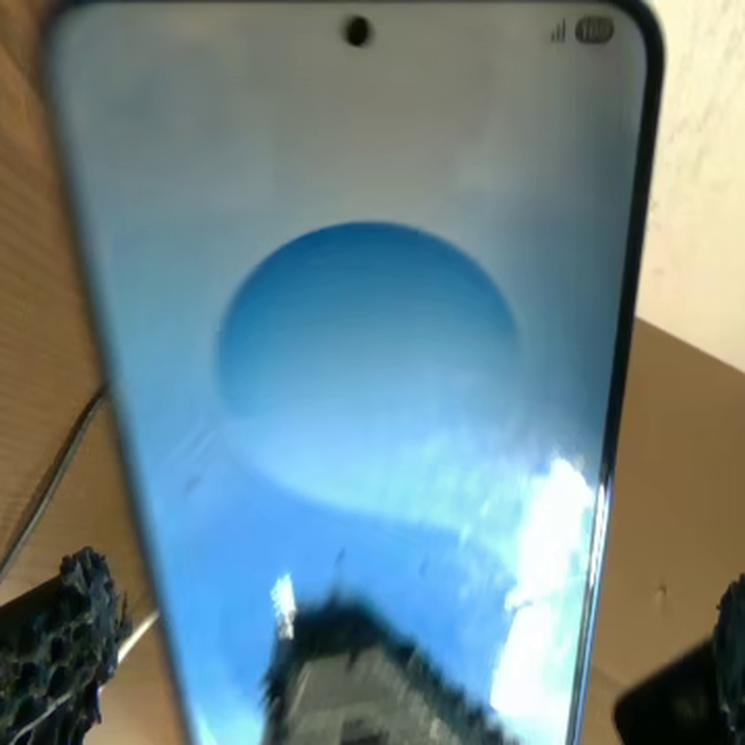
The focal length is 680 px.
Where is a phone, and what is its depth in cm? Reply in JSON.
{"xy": [361, 166], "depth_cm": 8.3}
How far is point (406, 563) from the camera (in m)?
0.109
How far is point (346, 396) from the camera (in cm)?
9.6
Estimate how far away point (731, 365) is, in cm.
86.7
